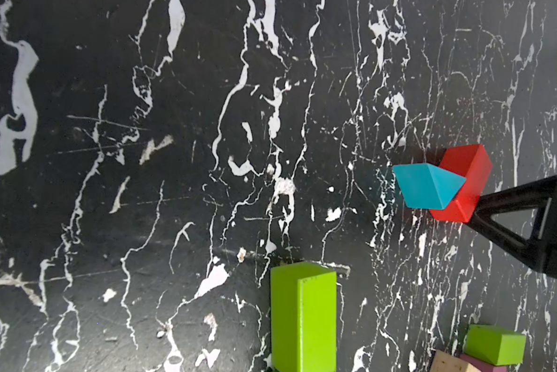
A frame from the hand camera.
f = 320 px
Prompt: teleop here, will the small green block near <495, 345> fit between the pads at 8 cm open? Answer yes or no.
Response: Yes

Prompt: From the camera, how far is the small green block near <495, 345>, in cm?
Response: 30.6 cm

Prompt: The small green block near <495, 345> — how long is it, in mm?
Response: 61 mm

